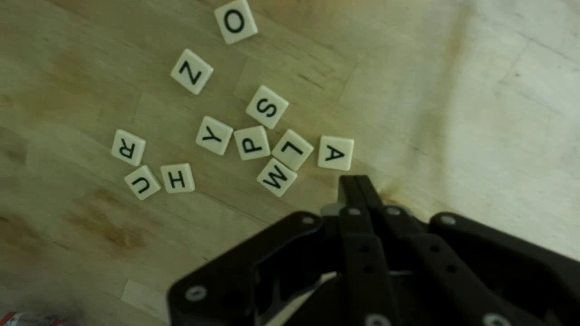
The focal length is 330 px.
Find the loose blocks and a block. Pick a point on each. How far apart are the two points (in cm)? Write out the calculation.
Loose blocks: pixel (251, 142), depth ~ 19.7 cm
Block: pixel (335, 152), depth ~ 19.1 cm
Gap in the image plane ~ 4.9 cm
Depth gap = 19.7 - 19.1 = 0.6 cm
Distance = sqrt(gap in the image plane**2 + depth gap**2) = sqrt(4.9**2 + 0.6**2) = 4.9 cm
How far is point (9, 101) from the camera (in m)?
0.219
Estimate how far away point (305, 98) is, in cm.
18.7
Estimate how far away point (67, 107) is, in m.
0.213
